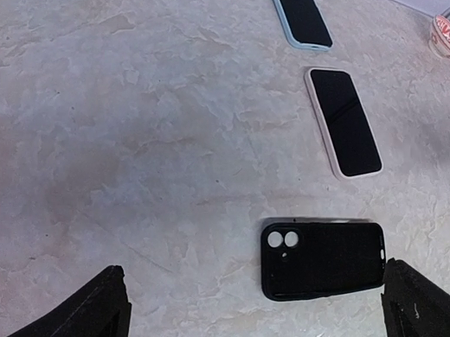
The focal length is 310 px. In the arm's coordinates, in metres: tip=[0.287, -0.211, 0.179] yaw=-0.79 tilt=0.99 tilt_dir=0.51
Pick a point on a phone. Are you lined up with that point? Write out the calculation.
Phone: pixel (306, 32)
Where the gripper would land, going straight down: (179, 279)
Offset right in the image ≈ 0.149 m
Offset up in the image ≈ 0.318 m
Image right, in the arm's axes = (cos(yaw), sin(yaw)) = (cos(-0.79), sin(-0.79)) = (0.704, -0.710)
Image up, in the arm's axes = (-sin(yaw), cos(yaw)) = (0.710, 0.704)
Move = offset right × image right + offset up × image up = 0.149 × (0.704, -0.710) + 0.318 × (0.710, 0.704) = (0.331, 0.118) m
New position = tip + move = (0.287, -0.211) + (0.331, 0.118) = (0.618, -0.093) m
Distance to move = √(0.331² + 0.118²) = 0.351 m
Lined up (within 0.02 m)? 0.351 ≥ 0.02, so no
